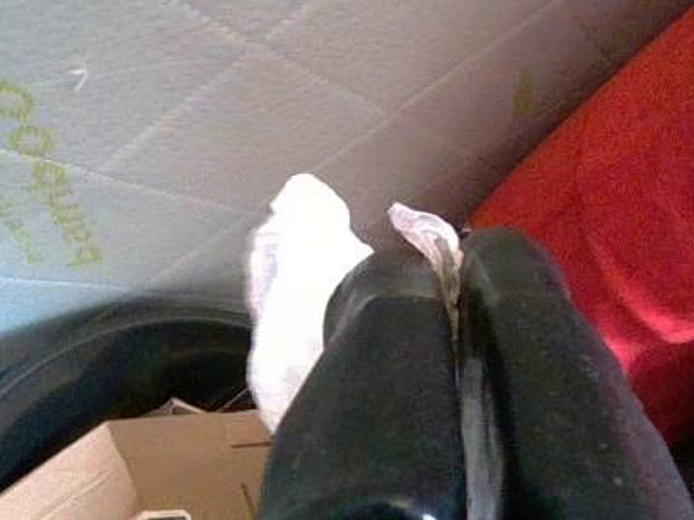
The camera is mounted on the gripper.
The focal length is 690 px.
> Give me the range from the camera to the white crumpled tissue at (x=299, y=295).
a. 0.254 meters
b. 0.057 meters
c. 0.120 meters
c.
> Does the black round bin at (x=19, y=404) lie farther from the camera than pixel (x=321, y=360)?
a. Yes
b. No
a.
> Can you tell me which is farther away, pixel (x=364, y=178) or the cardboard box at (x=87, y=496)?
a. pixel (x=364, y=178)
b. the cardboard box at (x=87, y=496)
b.
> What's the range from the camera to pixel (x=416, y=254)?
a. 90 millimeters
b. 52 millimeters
a.
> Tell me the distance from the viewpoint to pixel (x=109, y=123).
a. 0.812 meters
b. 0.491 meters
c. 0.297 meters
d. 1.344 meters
c.
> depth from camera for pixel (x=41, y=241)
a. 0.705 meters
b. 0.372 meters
b.
